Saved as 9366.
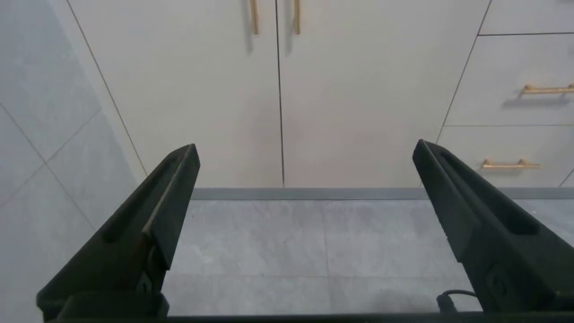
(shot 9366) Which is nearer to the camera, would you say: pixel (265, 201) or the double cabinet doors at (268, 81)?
The double cabinet doors at (268, 81).
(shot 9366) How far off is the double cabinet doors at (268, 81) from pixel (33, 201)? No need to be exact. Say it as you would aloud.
Twenty inches.
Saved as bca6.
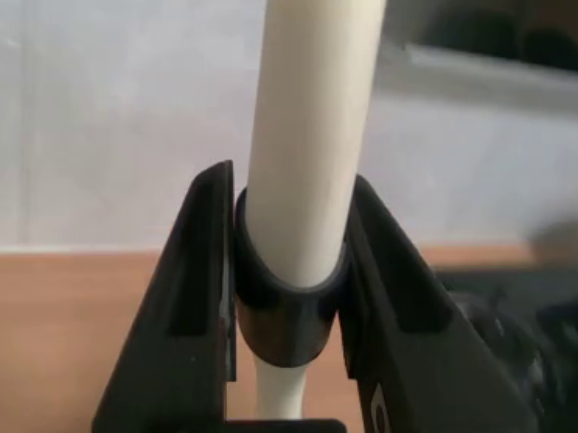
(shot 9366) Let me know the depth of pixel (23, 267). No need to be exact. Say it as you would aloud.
Nineteen inches.
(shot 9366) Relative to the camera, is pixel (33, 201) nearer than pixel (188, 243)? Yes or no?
Yes.
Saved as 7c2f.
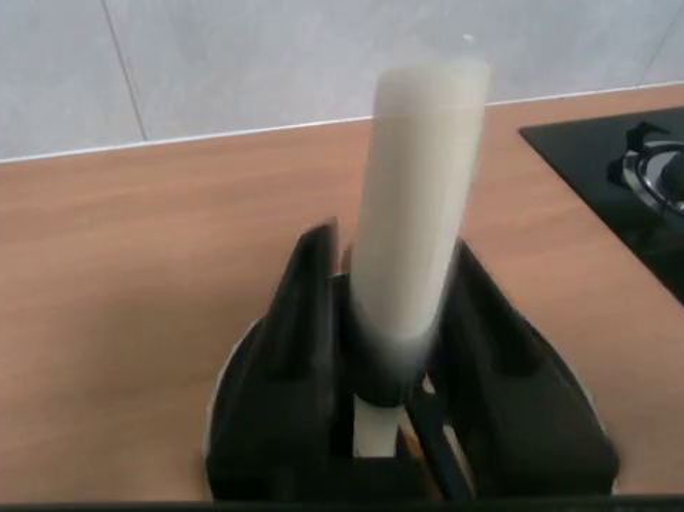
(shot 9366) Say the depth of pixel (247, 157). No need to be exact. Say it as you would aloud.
Thirty-two inches.
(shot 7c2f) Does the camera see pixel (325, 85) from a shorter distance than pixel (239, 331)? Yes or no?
No.
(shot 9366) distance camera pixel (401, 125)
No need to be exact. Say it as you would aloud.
Twenty-nine inches.
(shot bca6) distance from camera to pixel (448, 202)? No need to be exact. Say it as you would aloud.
Thirty-five inches.
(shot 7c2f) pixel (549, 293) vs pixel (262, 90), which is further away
Pixel (262, 90).
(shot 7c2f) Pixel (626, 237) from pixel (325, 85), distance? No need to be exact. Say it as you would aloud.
Sixteen inches.
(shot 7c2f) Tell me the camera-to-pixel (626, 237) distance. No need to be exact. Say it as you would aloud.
Eighteen inches.
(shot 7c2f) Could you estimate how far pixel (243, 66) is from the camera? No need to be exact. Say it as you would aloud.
Twenty-two inches.
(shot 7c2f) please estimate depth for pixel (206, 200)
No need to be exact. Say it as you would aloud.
Twenty-one inches.
